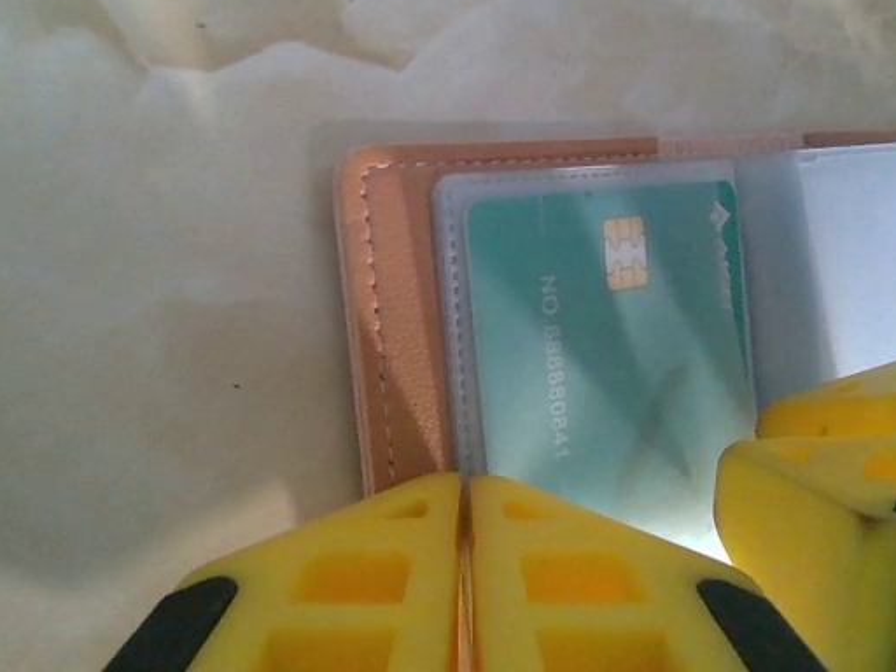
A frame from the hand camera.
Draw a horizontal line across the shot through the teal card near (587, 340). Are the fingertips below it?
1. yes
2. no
1. yes
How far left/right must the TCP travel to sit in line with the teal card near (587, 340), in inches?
Right by 0.7 inches
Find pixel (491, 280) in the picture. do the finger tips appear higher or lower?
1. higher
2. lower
2. lower
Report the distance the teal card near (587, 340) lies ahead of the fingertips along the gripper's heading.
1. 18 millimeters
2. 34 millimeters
1. 18 millimeters
